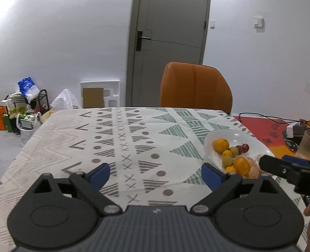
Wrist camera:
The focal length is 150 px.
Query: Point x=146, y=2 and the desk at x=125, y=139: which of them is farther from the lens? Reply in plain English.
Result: Point x=146, y=2.
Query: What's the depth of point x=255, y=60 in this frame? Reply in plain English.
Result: 886 millimeters from the camera.
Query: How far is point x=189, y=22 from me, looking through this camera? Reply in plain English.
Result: Around 1414 millimeters.
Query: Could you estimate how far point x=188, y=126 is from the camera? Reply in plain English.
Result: Somewhere near 454 millimeters.
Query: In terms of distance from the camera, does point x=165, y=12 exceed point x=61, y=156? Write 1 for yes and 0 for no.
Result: 1
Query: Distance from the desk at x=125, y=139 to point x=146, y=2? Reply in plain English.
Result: ~1606 millimeters
